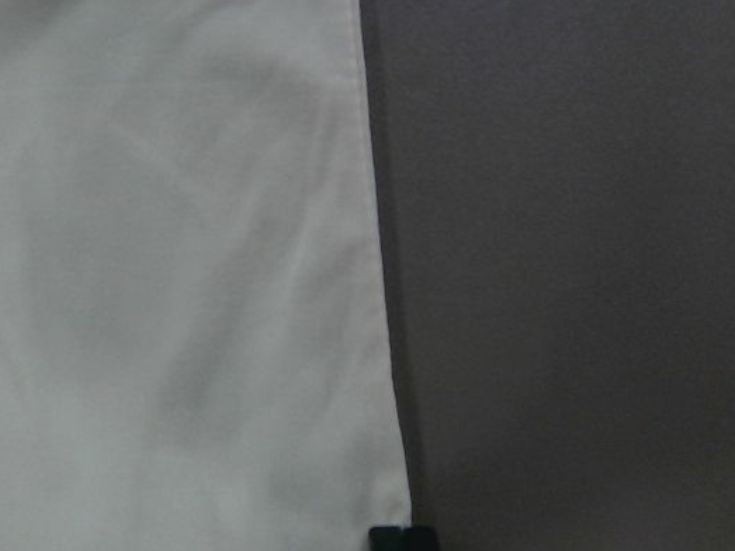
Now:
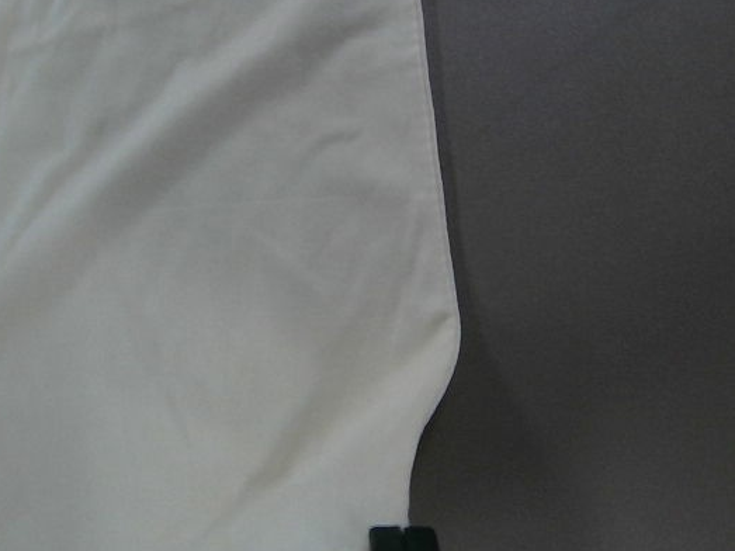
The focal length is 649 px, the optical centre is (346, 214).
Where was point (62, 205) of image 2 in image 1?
out of view
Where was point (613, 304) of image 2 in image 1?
[578, 228]
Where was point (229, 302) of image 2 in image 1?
[80, 219]
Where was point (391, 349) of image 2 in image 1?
[291, 283]
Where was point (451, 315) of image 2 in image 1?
[371, 242]
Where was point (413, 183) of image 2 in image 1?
[327, 65]
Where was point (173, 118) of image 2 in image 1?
out of view
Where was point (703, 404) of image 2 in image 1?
[684, 357]
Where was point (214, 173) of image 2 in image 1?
[61, 45]
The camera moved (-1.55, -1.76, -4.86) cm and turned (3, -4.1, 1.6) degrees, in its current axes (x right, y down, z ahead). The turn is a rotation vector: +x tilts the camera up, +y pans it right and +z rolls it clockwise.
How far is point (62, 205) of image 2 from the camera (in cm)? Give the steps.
Same point in image 1: out of view, so can't triangulate
Estimated depth ≈ 21.9 cm
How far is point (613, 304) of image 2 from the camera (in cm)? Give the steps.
Same point in image 1: (578, 228)
Lens distortion: small
With the camera's turn undone = (578, 228) rotated by (-3, 4.1, -1.6) degrees = (633, 256)
Disparity in y = 256 − 304 = -48 px
Pixels from centre = 256 − 214 = 42 px
Depth = (focal length × move down − pixels from centre × move ahead) / disparity = (649 × (-1.76) − 42 × (-4.86)) / (-48) = (-1142.24 − (-204.12)) / (-48) = -938.12 / (-48) = 19.5 cm
